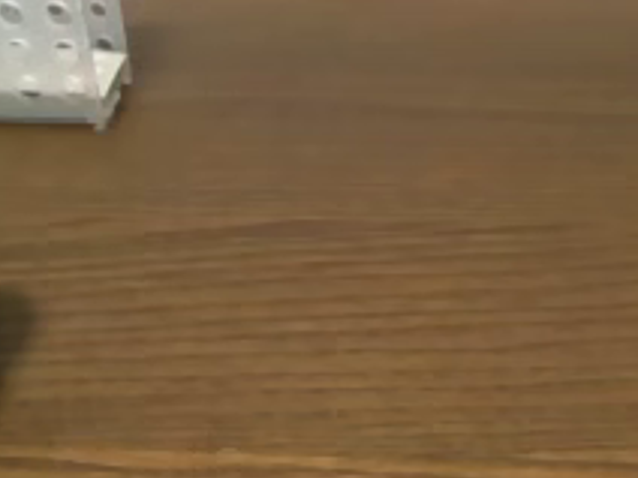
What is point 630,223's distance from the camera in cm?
40.0

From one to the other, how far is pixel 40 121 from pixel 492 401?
0.273 meters

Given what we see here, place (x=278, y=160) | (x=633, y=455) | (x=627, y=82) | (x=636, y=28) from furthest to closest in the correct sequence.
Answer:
(x=636, y=28) > (x=627, y=82) > (x=278, y=160) > (x=633, y=455)

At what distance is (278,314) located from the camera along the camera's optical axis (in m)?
0.371

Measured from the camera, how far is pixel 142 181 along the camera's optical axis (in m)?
0.445

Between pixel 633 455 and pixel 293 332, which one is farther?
pixel 293 332

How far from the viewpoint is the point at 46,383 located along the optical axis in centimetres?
35.2

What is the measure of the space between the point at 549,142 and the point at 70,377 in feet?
0.771

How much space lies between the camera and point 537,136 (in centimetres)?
45.6

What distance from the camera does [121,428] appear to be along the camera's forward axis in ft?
1.095

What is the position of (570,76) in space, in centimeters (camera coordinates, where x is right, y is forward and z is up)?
(13.2, 50.1, 8.5)

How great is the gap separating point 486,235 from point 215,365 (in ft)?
0.403

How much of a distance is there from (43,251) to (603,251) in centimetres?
22.4

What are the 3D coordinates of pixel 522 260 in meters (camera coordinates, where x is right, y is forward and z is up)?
(0.081, 0.387, -0.008)

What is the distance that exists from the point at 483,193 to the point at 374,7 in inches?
7.77

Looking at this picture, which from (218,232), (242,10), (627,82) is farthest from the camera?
(242,10)

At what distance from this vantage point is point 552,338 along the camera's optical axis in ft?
1.153

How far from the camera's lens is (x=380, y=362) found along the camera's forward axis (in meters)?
0.348

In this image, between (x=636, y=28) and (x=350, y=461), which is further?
(x=636, y=28)

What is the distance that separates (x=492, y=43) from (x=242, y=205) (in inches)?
7.51

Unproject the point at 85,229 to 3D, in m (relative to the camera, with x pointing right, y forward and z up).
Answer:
(-0.094, 0.419, 0.005)

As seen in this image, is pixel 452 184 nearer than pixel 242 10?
Yes

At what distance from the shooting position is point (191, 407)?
1.110 feet
